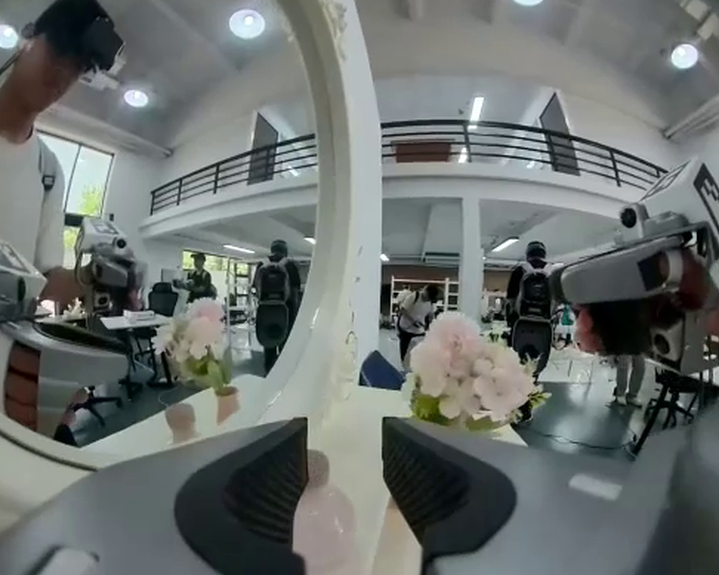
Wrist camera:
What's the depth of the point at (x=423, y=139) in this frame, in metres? 2.94
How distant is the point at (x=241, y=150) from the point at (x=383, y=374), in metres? 4.07
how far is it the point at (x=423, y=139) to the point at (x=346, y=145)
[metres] 3.34
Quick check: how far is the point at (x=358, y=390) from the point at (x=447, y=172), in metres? 2.97
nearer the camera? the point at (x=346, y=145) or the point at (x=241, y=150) point at (x=346, y=145)
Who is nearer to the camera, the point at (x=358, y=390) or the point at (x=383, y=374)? point at (x=358, y=390)
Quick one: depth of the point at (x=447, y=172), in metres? 2.65
